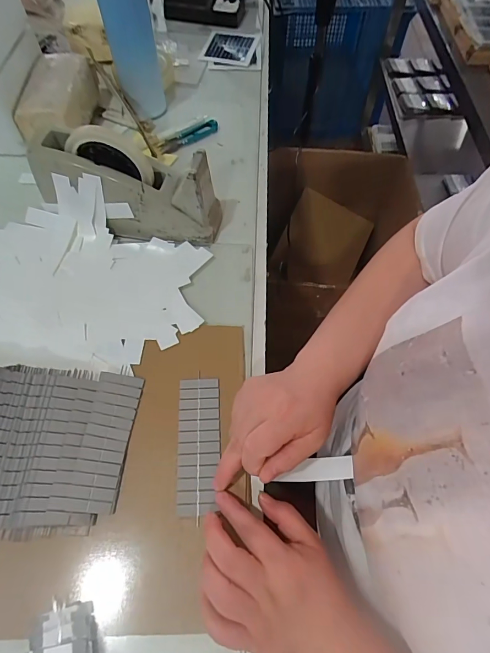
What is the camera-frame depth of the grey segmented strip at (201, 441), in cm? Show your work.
Edges: (201, 378), (198, 520)
True size across the line of sight ~ 13.4 cm
Size in the image = sqrt((201 - 198)**2 + (520 - 378)**2) = 142 px
Focal length ~ 380 px
Distance = focal length * true size / size in the image = 380 * 13.4 / 142 = 35.9 cm
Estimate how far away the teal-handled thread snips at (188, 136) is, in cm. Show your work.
Edges: (160, 148), (217, 122)
True size across the line of sight ~ 9.7 cm
Size in the image = sqrt((217 - 160)**2 + (148 - 122)**2) = 63 px
Distance = focal length * true size / size in the image = 380 * 9.7 / 63 = 58.5 cm
